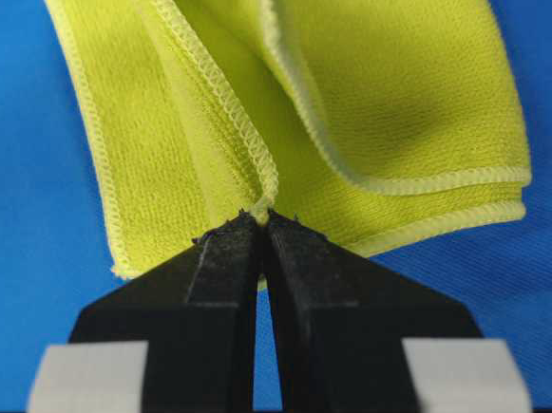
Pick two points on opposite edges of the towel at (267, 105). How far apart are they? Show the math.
Physical size ~ 13.9 cm
Edge pixels: (84, 123), (513, 83)
Apparent size = sqrt((513 - 84)**2 + (123 - 83)**2) = 431 px
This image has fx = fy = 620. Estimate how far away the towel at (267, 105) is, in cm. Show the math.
Depth = focal length * physical size / apparent size = 620 * 13.9 / 431 = 20.0 cm
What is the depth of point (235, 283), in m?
0.10
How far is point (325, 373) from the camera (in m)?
0.08
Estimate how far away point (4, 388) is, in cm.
24.3
